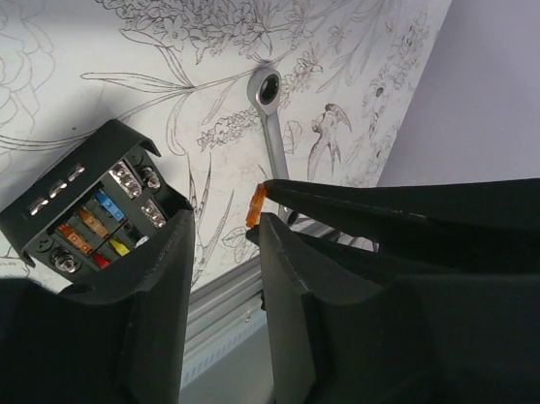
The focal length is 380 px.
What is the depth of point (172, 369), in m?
0.11
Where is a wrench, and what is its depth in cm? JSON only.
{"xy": [265, 81], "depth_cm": 30.3}
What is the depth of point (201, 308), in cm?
41.2
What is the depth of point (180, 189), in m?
0.30
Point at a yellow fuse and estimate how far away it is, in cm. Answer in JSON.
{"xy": [116, 244], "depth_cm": 23.2}
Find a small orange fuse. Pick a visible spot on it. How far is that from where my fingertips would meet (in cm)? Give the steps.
Where the fingertips would meet: at (214, 218), depth ≈ 15.0 cm
Small orange fuse: at (259, 198), depth ≈ 16.6 cm
Ahead = object depth − fingertip depth = 16.6 − 15.0 = 1.6 cm
Right of the fingertips ≈ 1.9 cm
Down from the fingertips ≈ -0.7 cm
Total distance = √(ahead² + right² + down²) = √(1.6² + 1.9² + (-0.7)²) = 2.6 cm
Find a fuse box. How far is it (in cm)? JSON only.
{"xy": [95, 209], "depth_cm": 21.2}
